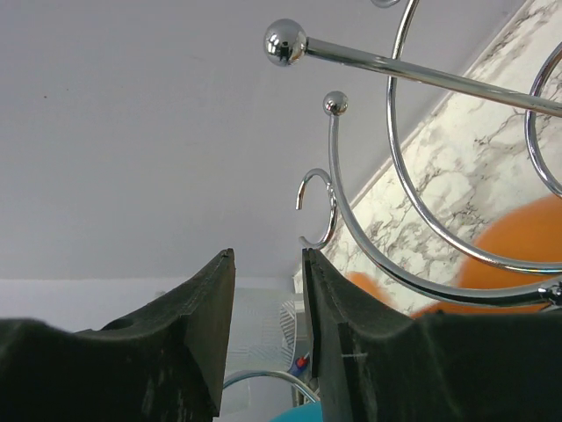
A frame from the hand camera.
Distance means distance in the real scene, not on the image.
Estimate the distance that separates point (135, 42) and point (407, 295).
478 millimeters
Depth to point (405, 143), please.
535 millimeters
How far back from the lens is point (407, 295)?
504 millimeters
Would you say point (135, 42) or point (448, 190) is farther from the camera?
Point (448, 190)
